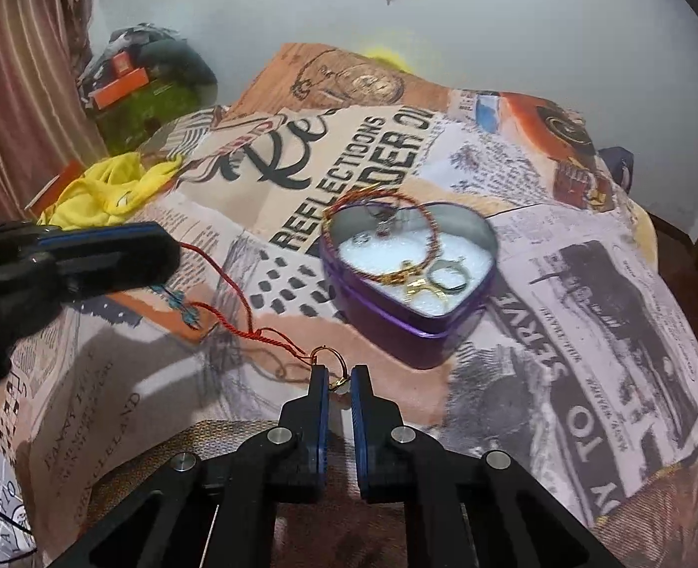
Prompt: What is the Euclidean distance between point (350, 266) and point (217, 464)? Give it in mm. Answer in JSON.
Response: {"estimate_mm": 108}

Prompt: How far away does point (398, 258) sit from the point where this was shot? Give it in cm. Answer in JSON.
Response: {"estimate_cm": 16.3}

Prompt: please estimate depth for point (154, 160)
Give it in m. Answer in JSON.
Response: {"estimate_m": 0.789}

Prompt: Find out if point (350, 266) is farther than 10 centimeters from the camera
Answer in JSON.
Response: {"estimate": true}

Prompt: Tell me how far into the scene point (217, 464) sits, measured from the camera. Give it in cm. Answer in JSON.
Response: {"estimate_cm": 6.4}

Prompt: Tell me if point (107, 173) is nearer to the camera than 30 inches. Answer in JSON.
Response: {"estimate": true}

